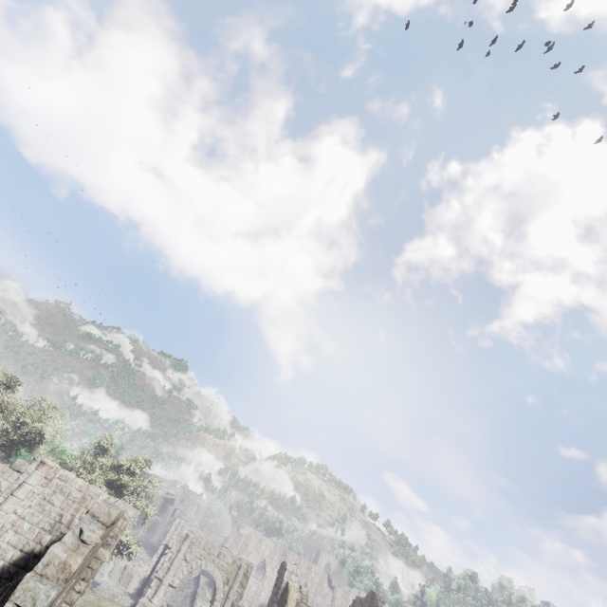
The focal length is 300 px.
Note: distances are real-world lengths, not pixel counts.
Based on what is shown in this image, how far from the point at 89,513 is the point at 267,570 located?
5977cm

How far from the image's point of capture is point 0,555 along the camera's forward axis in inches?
554

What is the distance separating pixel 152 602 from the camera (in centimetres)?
2480

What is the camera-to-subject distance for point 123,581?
4159 centimetres

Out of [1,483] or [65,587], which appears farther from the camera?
[1,483]

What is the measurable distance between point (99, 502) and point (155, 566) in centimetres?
2952

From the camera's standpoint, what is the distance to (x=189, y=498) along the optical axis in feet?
209

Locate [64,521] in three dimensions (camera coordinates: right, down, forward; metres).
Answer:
(-12.13, 11.07, 15.44)

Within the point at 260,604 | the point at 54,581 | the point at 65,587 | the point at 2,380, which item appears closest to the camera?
the point at 54,581

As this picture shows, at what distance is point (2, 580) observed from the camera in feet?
45.0

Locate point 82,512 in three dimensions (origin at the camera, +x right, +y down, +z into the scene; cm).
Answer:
(-1156, 1091, 1584)

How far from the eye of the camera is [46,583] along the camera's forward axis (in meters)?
6.40

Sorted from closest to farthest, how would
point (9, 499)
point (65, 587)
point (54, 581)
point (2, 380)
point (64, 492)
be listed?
point (54, 581) < point (65, 587) < point (9, 499) < point (64, 492) < point (2, 380)

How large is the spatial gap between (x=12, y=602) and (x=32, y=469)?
1302cm

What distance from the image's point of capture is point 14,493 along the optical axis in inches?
586

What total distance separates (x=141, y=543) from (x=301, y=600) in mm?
48945

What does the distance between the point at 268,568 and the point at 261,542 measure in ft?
13.2

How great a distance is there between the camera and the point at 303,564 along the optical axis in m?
54.6

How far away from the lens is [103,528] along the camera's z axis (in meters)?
8.65

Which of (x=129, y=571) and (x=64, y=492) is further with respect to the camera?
(x=129, y=571)

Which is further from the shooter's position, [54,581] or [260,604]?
[260,604]

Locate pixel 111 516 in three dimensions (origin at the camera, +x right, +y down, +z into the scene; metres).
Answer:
(-5.63, 6.24, 8.90)

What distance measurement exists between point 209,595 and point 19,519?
47959 millimetres
